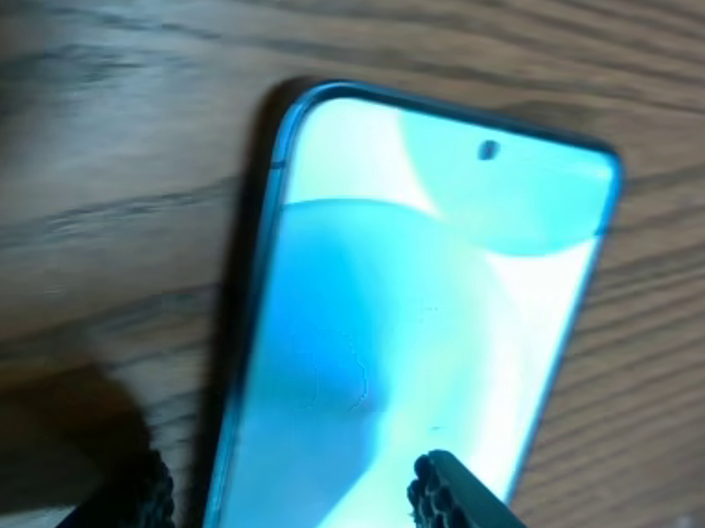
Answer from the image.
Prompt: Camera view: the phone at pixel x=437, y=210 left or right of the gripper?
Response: right

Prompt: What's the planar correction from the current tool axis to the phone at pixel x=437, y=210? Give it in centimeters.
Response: right: 2.5, then up: 4.0

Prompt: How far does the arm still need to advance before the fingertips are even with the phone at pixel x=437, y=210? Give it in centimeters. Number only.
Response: 1.8

